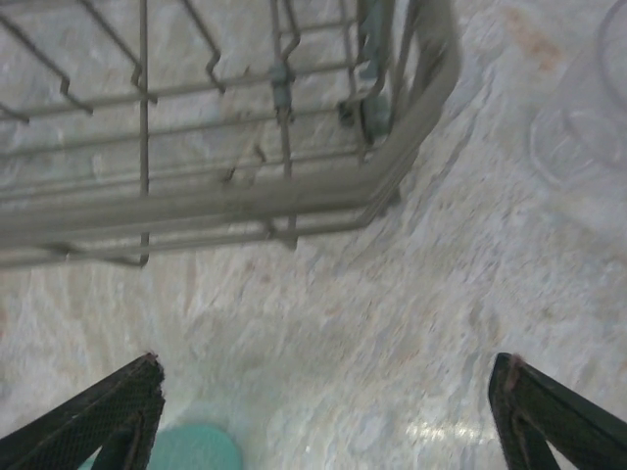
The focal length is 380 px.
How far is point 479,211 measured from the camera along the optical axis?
242mm

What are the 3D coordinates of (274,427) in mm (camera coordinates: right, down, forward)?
(-25, 115, 228)

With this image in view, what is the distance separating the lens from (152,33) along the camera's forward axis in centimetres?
29.1

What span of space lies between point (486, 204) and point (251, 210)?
0.192 meters

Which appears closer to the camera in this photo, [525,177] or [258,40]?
[525,177]

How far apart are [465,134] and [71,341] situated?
294 mm

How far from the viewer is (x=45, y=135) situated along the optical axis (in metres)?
0.283

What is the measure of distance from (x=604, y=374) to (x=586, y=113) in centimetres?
16.3

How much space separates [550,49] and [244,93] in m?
0.213

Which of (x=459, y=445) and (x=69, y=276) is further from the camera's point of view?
(x=69, y=276)

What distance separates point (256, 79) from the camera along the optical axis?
0.899ft

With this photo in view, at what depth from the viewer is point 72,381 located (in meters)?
0.244

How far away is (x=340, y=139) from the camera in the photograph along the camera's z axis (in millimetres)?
260

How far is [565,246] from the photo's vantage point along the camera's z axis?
233mm

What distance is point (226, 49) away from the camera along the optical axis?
0.926 ft

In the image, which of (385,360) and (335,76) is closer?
(385,360)

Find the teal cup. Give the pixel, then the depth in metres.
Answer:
(191, 450), 0.226 metres

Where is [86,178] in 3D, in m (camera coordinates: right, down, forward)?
(-0.165, -0.041, 0.273)
